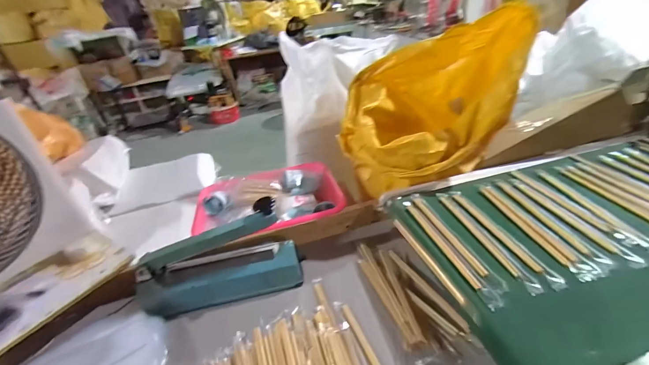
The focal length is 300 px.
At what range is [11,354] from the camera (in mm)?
510

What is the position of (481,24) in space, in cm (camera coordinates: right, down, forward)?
(35.3, -35.5, 68.3)

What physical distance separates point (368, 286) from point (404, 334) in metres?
0.11

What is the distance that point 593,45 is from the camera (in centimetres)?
114.9

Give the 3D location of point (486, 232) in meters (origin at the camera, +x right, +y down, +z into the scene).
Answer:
(0.280, 0.086, 0.527)

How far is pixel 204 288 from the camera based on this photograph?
1.954 feet

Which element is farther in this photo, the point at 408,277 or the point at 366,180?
the point at 366,180

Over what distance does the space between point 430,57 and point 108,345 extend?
2.948 feet

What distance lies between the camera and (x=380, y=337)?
1.647 feet

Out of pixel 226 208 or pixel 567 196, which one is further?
pixel 226 208

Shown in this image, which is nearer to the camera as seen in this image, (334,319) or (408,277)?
(334,319)

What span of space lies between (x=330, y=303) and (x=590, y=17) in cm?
146.3

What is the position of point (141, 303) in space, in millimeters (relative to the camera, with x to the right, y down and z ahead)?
(-335, 222, 557)

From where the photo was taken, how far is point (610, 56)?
1099 millimetres

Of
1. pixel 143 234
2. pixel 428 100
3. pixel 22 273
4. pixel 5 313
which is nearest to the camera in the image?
pixel 5 313

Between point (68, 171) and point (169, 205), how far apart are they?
0.40m

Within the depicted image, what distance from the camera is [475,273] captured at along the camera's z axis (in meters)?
0.46

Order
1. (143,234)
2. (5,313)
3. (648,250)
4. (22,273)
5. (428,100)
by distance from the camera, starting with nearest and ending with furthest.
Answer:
(648,250) → (5,313) → (22,273) → (428,100) → (143,234)

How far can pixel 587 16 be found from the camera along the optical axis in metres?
1.18

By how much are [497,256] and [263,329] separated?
1.295 ft

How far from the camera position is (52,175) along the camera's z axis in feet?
1.96

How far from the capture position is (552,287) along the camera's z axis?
42.3cm

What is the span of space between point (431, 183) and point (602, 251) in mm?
294
